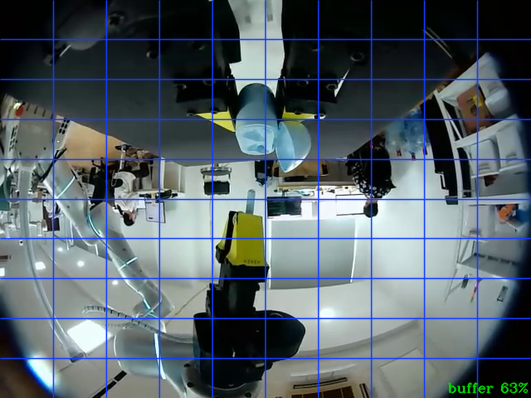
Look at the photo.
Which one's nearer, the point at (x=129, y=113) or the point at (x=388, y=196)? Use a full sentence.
Of the point at (x=129, y=113) and the point at (x=388, y=196), the one in front from the camera's view is the point at (x=129, y=113).
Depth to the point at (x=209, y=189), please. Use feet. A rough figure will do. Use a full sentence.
The camera is separated from the point at (x=209, y=189) by 7 ft.
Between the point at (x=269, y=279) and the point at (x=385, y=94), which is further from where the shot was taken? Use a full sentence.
Ranking the point at (x=385, y=94) and the point at (x=269, y=279) by depth, the farther comes out as the point at (x=269, y=279).
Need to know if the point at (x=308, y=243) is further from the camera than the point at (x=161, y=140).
Yep
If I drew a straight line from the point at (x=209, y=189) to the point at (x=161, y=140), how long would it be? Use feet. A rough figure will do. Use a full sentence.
The Euclidean distance from the point at (x=209, y=189) to the point at (x=161, y=140) measures 6 ft.
